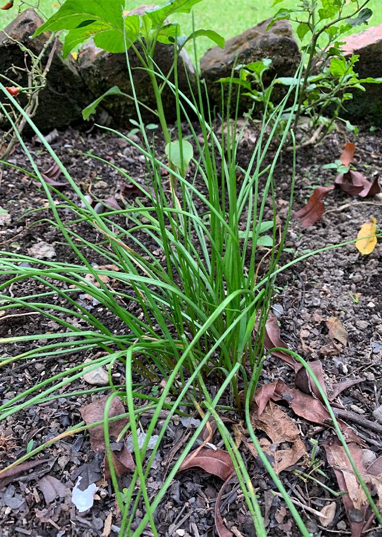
the yellow leaf at column 366, row 241 how wide
Tell me briefly.

Roughly 29 millimeters.

Is the curled dry leaf at column 277, row 435 or the yellow leaf at column 366, row 241 the nearer one? Tell me briefly.

The curled dry leaf, by the look of it.

If you measured the white plastic fragment with a tape, what would you get along its longest side? Tell me briefly.

Best guess, 35 millimeters.

